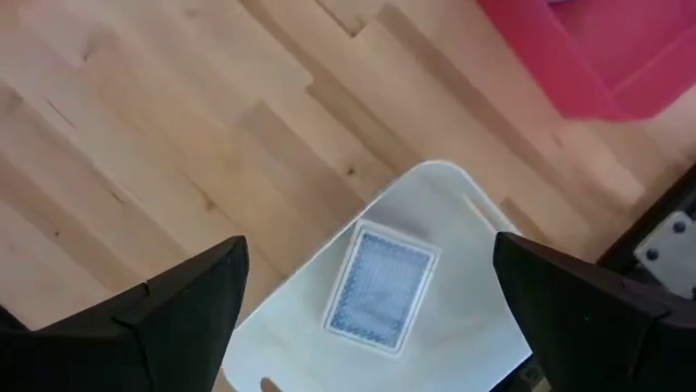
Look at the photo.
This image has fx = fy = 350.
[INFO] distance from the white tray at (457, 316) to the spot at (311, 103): 20.7 cm
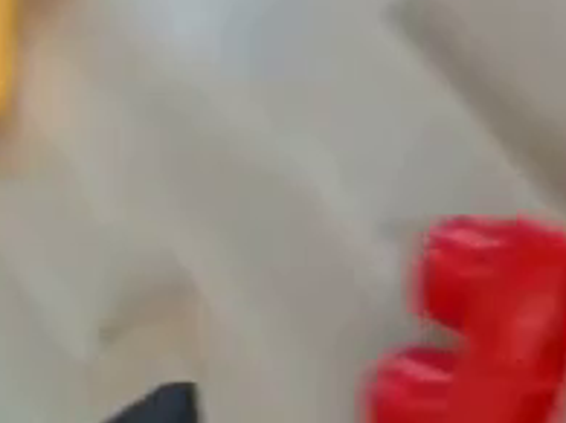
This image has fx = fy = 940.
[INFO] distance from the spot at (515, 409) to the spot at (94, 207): 14.3 cm
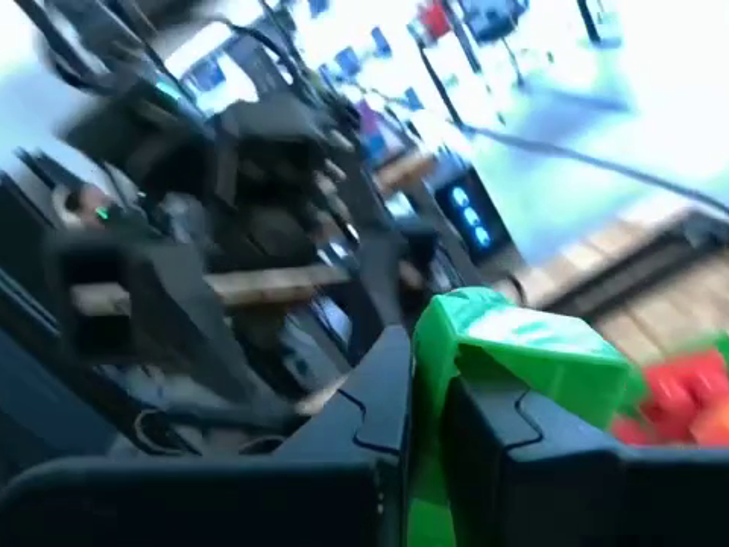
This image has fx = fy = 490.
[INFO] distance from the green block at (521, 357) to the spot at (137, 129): 24.7 cm
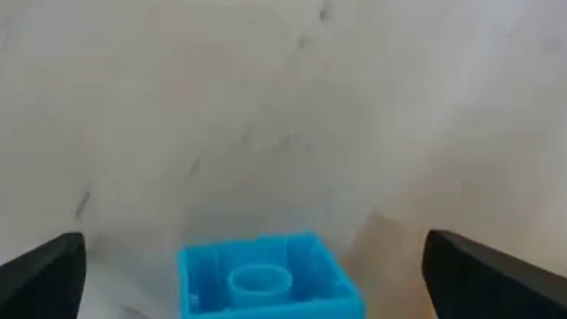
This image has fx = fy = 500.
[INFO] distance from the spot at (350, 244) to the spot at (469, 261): 3.0 cm
